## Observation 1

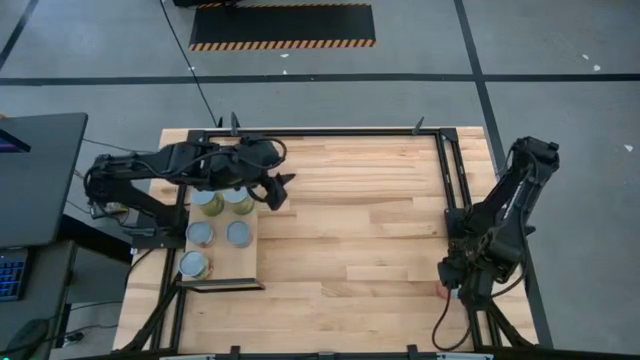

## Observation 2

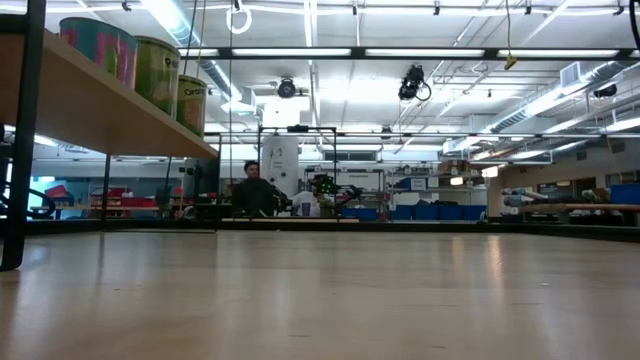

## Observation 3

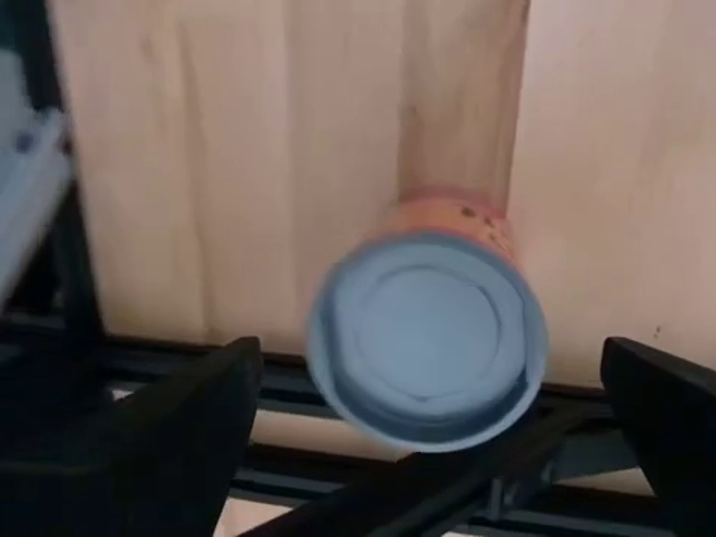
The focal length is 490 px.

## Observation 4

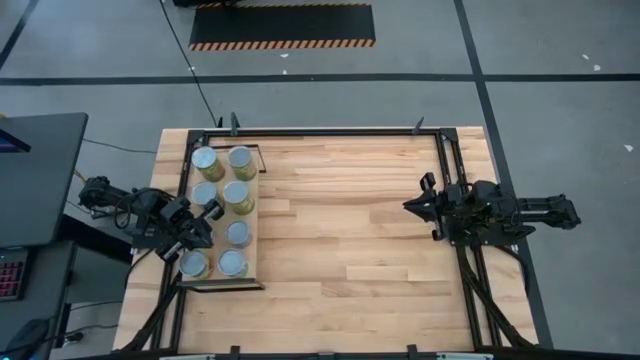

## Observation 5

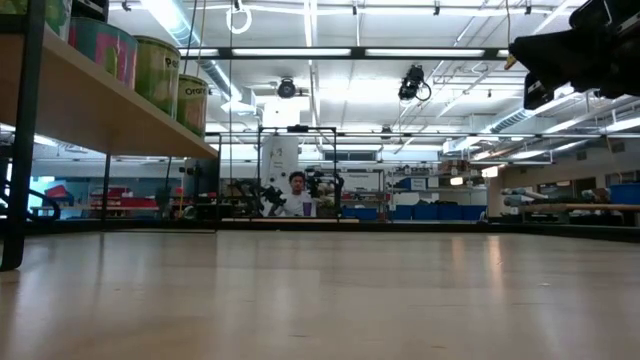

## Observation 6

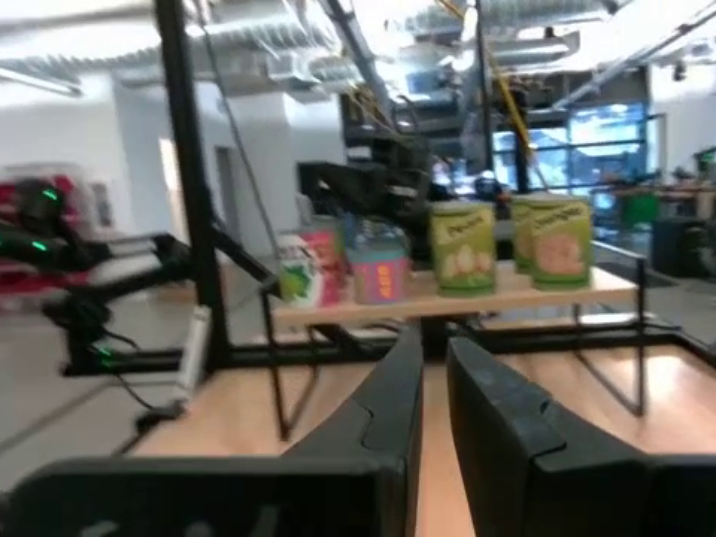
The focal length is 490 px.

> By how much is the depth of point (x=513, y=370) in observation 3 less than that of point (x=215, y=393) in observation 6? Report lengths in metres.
0.596
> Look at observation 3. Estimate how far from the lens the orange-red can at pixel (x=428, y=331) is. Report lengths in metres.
0.123
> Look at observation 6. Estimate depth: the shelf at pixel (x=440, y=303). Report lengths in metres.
0.511
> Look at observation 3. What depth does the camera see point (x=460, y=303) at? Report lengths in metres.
0.119
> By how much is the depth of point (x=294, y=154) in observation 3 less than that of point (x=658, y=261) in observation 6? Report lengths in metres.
4.461
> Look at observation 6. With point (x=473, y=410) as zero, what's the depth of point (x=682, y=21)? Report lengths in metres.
4.256
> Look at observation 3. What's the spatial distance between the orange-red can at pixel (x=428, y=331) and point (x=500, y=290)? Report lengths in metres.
0.021
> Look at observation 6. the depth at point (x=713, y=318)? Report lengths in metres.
3.212
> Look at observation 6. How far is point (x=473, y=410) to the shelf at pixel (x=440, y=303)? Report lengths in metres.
0.430
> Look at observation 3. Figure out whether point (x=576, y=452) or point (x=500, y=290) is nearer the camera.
point (x=500, y=290)
